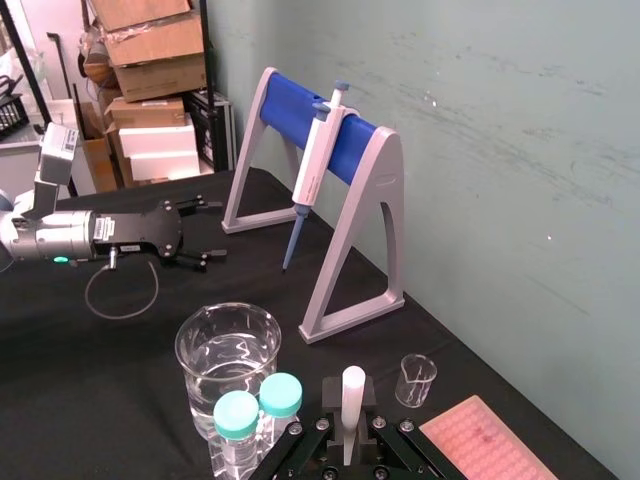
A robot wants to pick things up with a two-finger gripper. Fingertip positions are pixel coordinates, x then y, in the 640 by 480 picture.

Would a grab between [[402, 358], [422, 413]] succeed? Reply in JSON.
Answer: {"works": true}

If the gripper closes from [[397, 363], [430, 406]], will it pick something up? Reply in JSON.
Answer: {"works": true}

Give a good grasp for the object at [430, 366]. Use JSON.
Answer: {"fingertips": [[388, 373], [438, 395]]}

